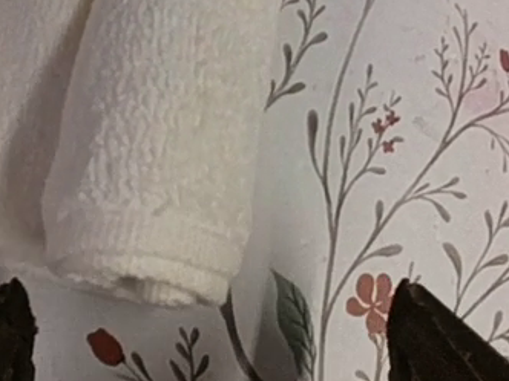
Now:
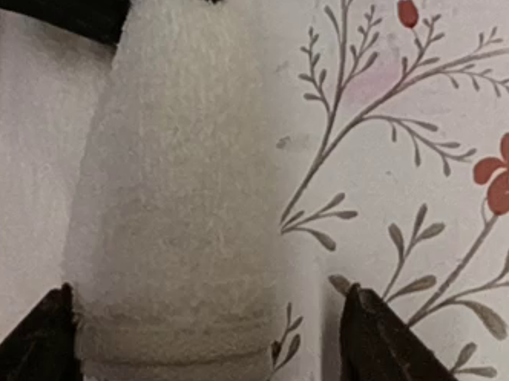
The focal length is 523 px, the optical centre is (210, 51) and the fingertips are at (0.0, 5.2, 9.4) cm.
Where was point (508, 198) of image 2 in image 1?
out of view
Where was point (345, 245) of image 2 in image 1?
[456, 219]
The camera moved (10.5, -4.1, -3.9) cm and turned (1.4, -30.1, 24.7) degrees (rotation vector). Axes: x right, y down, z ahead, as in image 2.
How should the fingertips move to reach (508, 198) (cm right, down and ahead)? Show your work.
In image 1: out of view, so can't triangulate
Depth ≈ 9.9 cm
Right of the camera ≈ 6.5 cm
Down from the camera ≈ 3.2 cm
Offset = (right, down, depth) − fingertips = (6.5, 3.2, 9.9) − (0.0, 5.2, 9.4) = (6.5, -2.0, 0.5) cm
Would closing now pinch that exact spot? no
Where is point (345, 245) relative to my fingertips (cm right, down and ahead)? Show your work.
In image 1: (456, 219)
Lens distortion: too large to triangulate
Depth ≈ 11.3 cm
Right of the camera ≈ 3.1 cm
Down from the camera ≈ 4.5 cm
Offset = (right, down, depth) − fingertips = (3.1, 4.5, 11.3) − (0.0, 5.2, 9.4) = (3.1, -0.7, 1.9) cm
Would closing now pinch that exact spot? no
